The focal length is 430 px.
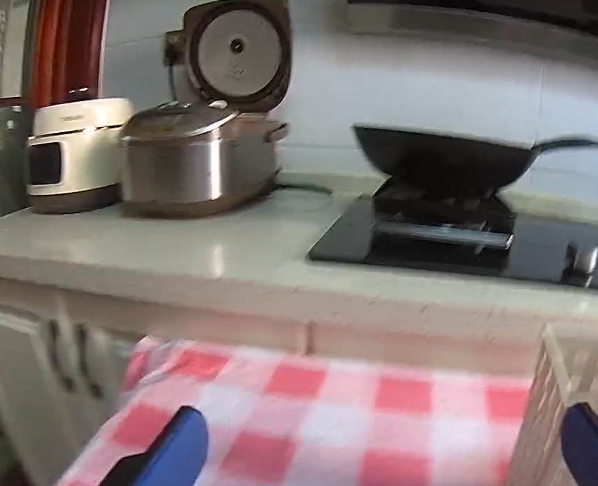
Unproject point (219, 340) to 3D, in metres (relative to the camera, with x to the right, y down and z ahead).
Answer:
(-0.097, 0.112, 0.503)

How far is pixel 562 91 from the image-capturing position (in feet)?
2.642

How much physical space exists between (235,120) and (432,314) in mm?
474

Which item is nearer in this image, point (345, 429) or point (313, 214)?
point (345, 429)

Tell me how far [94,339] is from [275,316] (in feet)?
1.018

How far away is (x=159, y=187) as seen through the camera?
69.5cm

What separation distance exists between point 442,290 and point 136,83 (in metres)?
1.025

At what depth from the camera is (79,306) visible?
56.6 cm

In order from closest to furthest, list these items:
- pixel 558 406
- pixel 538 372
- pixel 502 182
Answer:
pixel 558 406 → pixel 538 372 → pixel 502 182

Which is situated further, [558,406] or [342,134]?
[342,134]

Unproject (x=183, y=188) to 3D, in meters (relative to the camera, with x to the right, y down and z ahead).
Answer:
(-0.191, -0.091, 0.695)

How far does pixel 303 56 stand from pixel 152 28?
0.452 m

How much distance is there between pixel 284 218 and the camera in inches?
28.46

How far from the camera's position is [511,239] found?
0.579m

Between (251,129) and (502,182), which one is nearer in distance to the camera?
(502,182)

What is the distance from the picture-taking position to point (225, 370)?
45.3cm

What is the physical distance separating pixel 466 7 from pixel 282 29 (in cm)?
37.2

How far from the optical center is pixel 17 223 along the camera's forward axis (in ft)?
2.523

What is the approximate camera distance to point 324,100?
96.7 cm

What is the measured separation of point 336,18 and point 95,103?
21.73 inches

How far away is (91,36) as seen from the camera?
1.038 m

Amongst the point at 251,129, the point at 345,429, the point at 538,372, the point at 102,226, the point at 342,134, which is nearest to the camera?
the point at 538,372

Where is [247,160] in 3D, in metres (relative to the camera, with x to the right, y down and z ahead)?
(-0.094, -0.146, 0.756)
